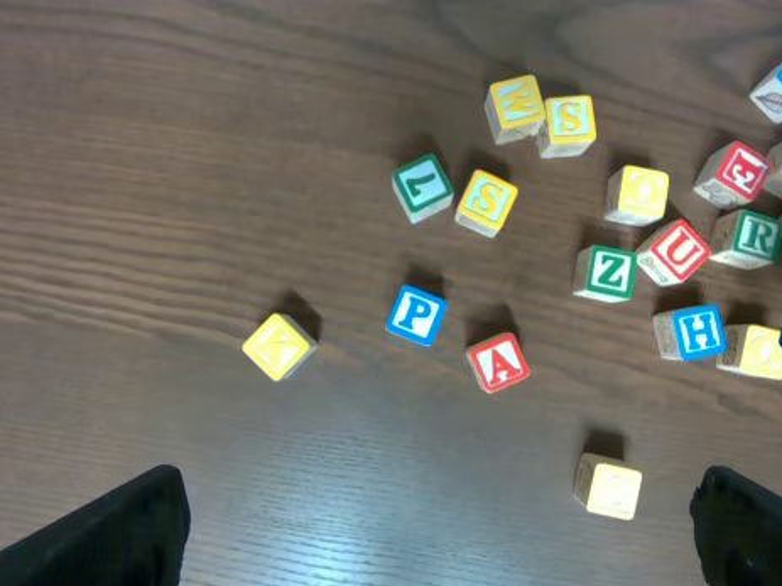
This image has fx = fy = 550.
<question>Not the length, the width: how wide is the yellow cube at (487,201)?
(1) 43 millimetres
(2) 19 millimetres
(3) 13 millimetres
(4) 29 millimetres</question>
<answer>(4)</answer>
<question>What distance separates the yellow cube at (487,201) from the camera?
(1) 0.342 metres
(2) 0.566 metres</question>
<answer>(1)</answer>
